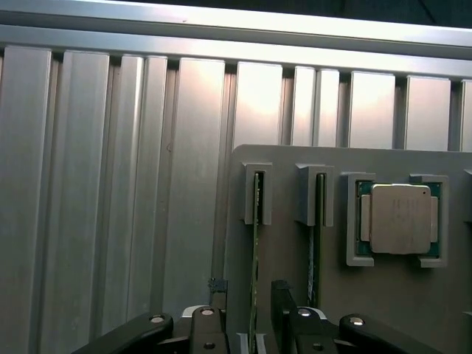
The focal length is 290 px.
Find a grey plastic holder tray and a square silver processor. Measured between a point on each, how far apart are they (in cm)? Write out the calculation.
Grey plastic holder tray: pixel (422, 298), depth ≈ 19.1 cm
Square silver processor: pixel (400, 217), depth ≈ 17.8 cm
Gap in the image plane ≈ 6.0 cm
Depth gap = 19.1 − 17.8 = 1.3 cm
Straight-line distance = √(gap in the image plane² + depth gap²) = √(6.0² + 1.3²) = 6.1 cm
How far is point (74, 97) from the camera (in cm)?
19.7
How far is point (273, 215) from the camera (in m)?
0.191
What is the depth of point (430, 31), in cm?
20.4
